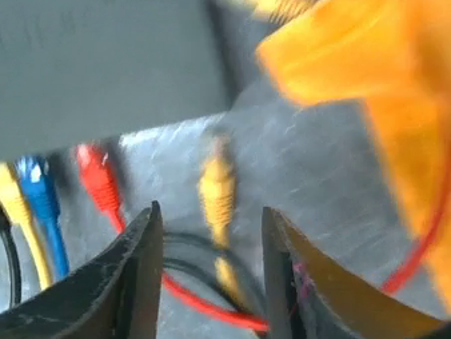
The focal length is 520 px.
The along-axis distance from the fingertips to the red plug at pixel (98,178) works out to 6.4 centimeters.
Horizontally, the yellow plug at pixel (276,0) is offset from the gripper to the right.
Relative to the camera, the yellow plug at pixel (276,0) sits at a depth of 20.9 centimeters.
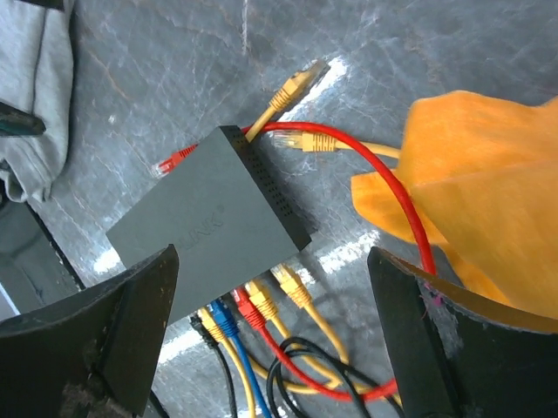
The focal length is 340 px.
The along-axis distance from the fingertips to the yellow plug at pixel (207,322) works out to 3.2 centimeters.
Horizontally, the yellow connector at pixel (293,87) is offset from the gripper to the right.
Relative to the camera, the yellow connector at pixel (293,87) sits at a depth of 22.4 centimeters.
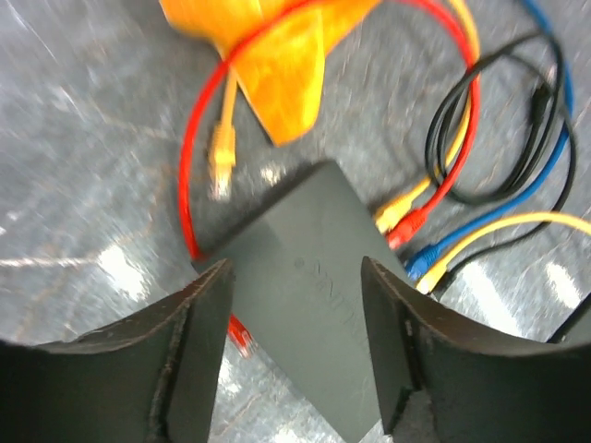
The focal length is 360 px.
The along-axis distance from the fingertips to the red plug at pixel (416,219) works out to 7.5 centimeters.
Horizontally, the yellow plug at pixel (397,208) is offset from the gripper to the right.
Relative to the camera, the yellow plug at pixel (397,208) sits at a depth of 23.9 centimeters.
